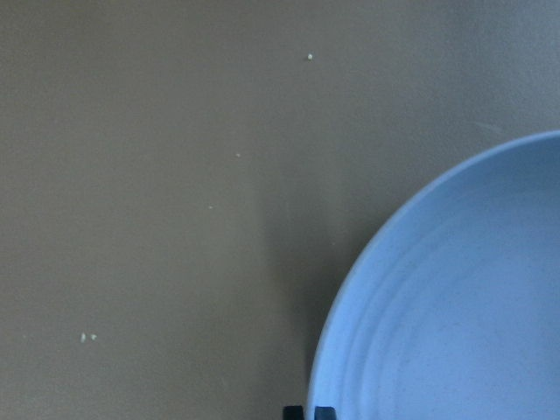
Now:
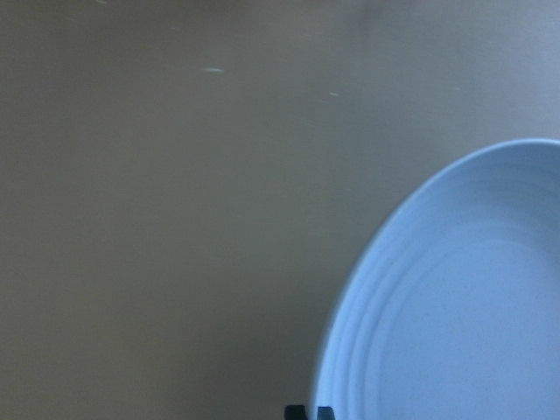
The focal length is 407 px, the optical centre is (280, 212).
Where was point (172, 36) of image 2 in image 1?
out of view
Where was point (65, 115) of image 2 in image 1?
out of view
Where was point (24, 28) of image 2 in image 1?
out of view
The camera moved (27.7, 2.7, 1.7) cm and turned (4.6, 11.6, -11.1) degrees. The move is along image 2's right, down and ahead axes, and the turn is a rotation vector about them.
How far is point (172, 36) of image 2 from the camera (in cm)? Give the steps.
Same point in image 1: out of view, so can't triangulate
Depth ≈ 22.4 cm
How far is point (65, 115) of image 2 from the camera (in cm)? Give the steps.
Same point in image 1: out of view, so can't triangulate
Depth ≈ 20.7 cm
